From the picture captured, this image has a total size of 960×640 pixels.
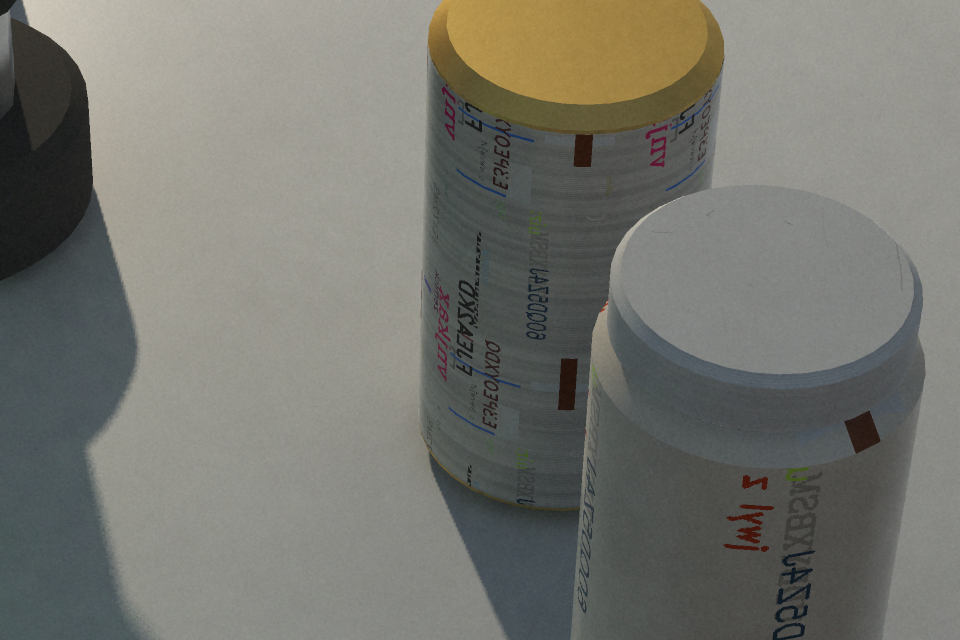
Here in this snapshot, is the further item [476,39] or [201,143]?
[201,143]

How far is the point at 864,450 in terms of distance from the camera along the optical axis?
622mm

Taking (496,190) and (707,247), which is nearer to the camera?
(707,247)

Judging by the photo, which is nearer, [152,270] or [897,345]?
[897,345]

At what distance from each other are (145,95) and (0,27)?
88mm

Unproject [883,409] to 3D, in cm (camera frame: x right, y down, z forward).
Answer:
(7.8, 1.7, 62.6)

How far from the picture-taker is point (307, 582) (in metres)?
0.756

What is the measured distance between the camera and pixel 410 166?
87.5 cm

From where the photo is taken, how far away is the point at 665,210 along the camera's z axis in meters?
0.643

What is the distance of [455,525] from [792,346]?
0.177 m

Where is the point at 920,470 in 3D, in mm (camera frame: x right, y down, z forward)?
(108, 37, 791)

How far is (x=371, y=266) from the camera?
0.843 metres

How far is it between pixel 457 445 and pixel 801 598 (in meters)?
0.148

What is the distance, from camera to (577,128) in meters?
0.696

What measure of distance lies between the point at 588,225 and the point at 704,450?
107 millimetres

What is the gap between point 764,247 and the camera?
0.635 m

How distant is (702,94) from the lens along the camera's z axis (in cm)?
70.8
